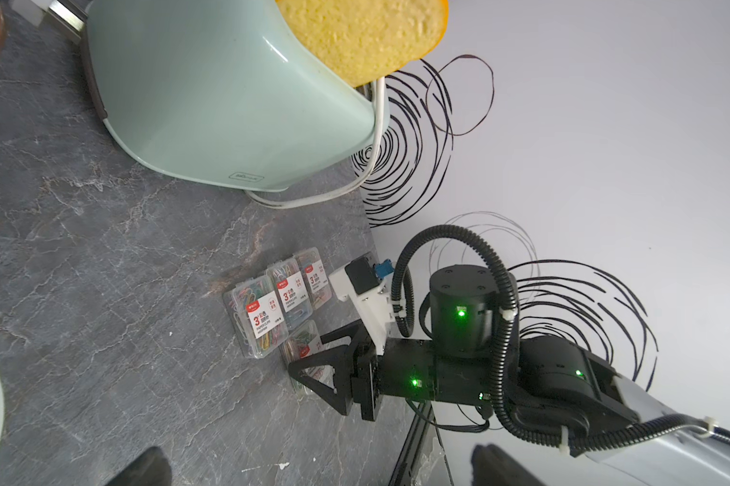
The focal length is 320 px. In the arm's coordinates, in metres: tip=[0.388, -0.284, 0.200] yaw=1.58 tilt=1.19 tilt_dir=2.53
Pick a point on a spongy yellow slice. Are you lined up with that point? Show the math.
Spongy yellow slice: pixel (366, 29)
Where the gripper would land if lowered straight down: (61, 439)
Offset right in the image ~ 0.040 m
Offset up in the image ~ 0.226 m
Image right, in the arm's axes = (cos(yaw), sin(yaw)) = (cos(1.58), sin(1.58)) = (-0.009, 1.000)
Image up, in the arm's axes = (-sin(yaw), cos(yaw)) = (-1.000, -0.009)
Move = offset right * image right + offset up * image up = 0.040 * (-0.009, 1.000) + 0.226 * (-1.000, -0.009) = (-0.226, 0.038) m
Goal = tip + move = (0.388, -0.284) + (-0.226, 0.038) = (0.162, -0.246) m
Distance to move = sqrt((-0.226)**2 + 0.038**2) = 0.229 m
Lined up (within 0.02 m)? 0.229 >= 0.02, so no
